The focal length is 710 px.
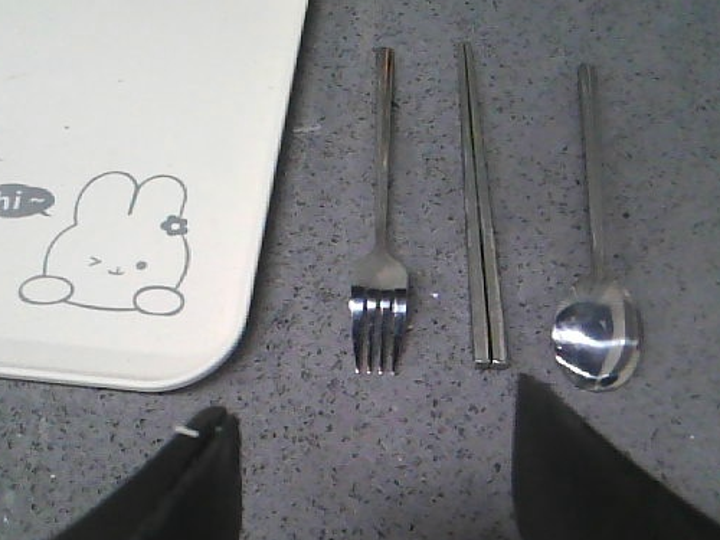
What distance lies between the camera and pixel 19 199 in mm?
320

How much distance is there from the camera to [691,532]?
7.5 cm

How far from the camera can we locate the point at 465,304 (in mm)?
305

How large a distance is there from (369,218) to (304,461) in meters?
0.114

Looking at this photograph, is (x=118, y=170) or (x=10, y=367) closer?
(x=10, y=367)

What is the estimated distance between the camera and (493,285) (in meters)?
0.306

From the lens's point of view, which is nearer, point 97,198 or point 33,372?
point 33,372

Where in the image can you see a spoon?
(596, 291)

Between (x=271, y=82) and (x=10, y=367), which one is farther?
(x=271, y=82)

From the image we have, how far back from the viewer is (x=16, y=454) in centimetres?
26.7

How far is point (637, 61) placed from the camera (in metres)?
0.383

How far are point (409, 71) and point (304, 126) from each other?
0.220 feet

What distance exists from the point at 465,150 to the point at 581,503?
274mm

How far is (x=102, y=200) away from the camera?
0.322m

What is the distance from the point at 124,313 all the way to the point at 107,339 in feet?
0.042

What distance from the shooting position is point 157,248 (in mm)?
310

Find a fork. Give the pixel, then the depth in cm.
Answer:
(383,228), 32.0 cm

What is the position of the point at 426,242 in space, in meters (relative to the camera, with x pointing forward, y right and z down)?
(0.320, 0.030, -0.012)

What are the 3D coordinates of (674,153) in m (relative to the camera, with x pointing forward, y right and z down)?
(0.352, 0.156, -0.058)
